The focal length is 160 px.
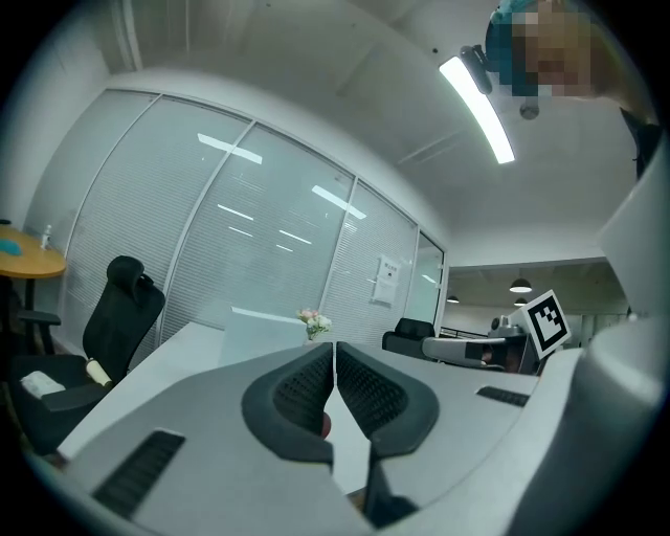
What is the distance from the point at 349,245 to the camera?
146.8 cm

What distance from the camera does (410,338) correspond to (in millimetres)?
1247

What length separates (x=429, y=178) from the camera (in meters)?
2.31

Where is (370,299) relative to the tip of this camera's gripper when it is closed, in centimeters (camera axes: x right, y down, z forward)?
(34.5, 30.1, 145.7)

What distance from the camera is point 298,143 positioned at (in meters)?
1.24

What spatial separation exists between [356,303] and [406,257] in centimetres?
93.1

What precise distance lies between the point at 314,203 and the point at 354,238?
0.49 meters

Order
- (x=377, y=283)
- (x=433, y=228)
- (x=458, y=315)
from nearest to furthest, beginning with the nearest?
(x=377, y=283)
(x=433, y=228)
(x=458, y=315)

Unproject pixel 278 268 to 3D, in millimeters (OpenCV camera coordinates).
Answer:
(-421, 26, 1151)

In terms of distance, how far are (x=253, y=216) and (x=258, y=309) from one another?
0.68 metres

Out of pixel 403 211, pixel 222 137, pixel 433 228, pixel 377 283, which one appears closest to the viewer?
pixel 222 137

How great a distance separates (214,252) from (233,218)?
11.02 inches

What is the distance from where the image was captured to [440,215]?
2.48 metres

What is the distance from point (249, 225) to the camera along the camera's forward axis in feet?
3.45

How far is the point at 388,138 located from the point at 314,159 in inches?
54.80

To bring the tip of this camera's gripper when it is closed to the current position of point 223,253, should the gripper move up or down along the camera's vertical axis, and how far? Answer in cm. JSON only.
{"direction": "up", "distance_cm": 13.0}

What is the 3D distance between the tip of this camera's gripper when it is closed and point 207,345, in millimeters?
938

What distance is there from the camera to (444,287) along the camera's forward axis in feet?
7.95

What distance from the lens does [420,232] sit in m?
2.15

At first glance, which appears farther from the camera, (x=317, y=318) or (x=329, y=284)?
(x=329, y=284)

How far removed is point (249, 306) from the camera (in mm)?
1034

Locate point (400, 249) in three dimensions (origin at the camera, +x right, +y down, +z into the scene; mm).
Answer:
(788, -186, 1837)

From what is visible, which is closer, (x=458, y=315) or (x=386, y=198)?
(x=386, y=198)

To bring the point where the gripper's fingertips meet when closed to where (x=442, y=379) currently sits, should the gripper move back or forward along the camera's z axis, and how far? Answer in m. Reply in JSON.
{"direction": "back", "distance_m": 0.057}

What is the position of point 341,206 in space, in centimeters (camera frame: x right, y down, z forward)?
(6.2, -55.2, 144.9)

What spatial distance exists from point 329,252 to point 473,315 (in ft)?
17.26
